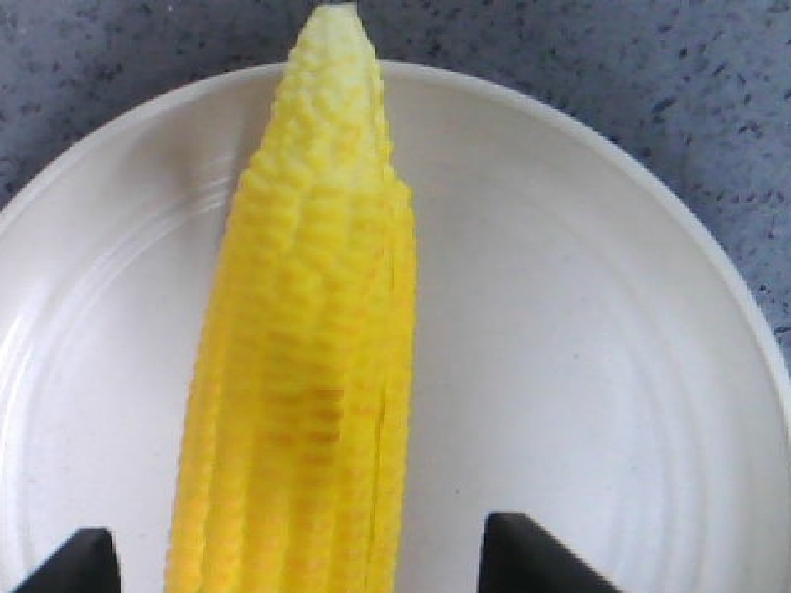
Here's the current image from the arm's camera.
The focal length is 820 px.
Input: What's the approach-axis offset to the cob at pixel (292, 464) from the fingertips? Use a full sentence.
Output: The axial distance from the jaws to the cob at pixel (292, 464) is 2.3 centimetres.
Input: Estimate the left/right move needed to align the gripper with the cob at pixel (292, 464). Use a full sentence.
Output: Laterally, the cob at pixel (292, 464) lies away from the gripper tips by 0.1 centimetres left.
